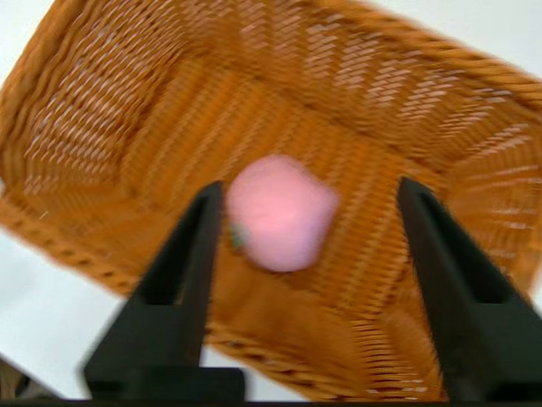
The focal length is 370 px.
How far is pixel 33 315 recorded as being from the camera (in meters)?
0.316

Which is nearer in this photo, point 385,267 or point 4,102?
point 4,102

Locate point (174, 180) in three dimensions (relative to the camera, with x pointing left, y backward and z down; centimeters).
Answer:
(8.6, -32.0, -2.1)

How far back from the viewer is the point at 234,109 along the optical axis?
335mm

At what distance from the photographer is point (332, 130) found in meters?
0.342

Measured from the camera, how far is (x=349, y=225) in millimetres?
328

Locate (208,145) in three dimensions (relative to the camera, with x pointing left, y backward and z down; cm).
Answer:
(5.6, -32.8, -5.2)

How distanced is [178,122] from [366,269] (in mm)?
212

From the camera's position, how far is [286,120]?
1.113 ft

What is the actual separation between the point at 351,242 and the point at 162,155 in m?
0.184

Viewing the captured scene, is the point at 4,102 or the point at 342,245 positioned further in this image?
the point at 342,245

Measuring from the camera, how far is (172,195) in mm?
317

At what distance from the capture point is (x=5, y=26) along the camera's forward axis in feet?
1.172

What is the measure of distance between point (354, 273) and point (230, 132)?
0.545 feet

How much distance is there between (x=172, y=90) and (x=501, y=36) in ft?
1.053

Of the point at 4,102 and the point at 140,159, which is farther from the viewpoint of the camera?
the point at 140,159

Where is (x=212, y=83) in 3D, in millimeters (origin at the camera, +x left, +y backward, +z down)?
(54, -338, -111)

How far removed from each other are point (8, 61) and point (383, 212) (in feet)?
1.340

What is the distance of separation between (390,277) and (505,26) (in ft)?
0.885

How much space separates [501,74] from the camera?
0.779 feet

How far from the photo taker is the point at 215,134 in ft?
1.081
